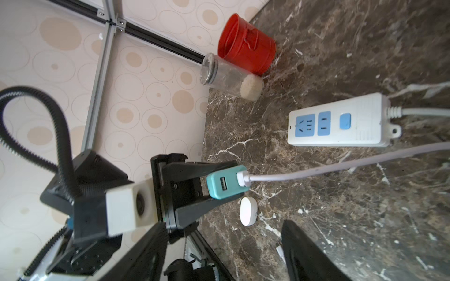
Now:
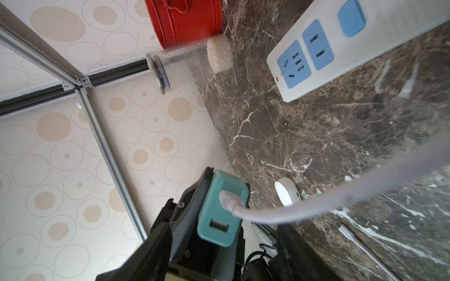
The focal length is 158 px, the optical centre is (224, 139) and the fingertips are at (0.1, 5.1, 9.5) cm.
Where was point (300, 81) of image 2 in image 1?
[304, 136]
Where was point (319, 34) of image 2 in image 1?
[327, 118]
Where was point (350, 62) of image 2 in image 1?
[335, 140]
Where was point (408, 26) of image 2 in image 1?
[364, 139]
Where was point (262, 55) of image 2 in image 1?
[283, 108]
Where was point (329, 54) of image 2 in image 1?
[327, 131]
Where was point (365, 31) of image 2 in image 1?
[348, 131]
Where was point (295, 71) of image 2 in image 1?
[304, 129]
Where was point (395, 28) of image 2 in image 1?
[359, 137]
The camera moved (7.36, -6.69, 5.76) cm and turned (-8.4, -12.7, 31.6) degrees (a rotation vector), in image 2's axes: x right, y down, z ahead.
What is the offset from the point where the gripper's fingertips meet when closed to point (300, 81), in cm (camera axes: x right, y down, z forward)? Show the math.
In image 1: (304, 136)
Lens distortion: small
Corrected for the turn = (304, 136) rotated by (8.4, 12.7, -31.6) degrees = (333, 51)
Disparity in x = 333 - 300 = 33 px
Pixels from centre = 333 - 224 = 109 px
Depth = (focal length × move right - pixels from centre × move ahead) / disparity = (158 × 7.36 - 109 × 5.76) / 33 = (1162.88 - 627.84) / 33 = 535.04 / 33 = 16.2 cm
Right of the camera ≈ 7.8 cm
Down from the camera ≈ -5.6 cm
From the fingertips = (right, down, depth) - fingertips = (7.8, -5.6, 16.2) - (0.1, 5.1, 9.5) = (7.7, -10.7, 6.7) cm
Would the fingertips close on that exact spot? no
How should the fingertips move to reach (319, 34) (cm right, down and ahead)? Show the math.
In image 1: (327, 118)
Lens distortion: small
Corrected for the turn = (327, 118) rotated by (8.4, 12.7, -31.6) degrees = (351, 12)
Disparity in x = 351 - 319 = 32 px
Pixels from centre = 351 - 224 = 127 px
Depth = (focal length × move right - pixels from centre × move ahead) / disparity = (158 × 7.36 - 127 × 5.76) / 32 = (1162.88 - 731.52) / 32 = 431.36 / 32 = 13.5 cm
Right of the camera ≈ 8.2 cm
Down from the camera ≈ -8.5 cm
From the fingertips = (right, down, depth) - fingertips = (8.2, -8.5, 13.5) - (0.1, 5.1, 9.5) = (8.1, -13.6, 4.0) cm
Would the fingertips close on that exact spot? no
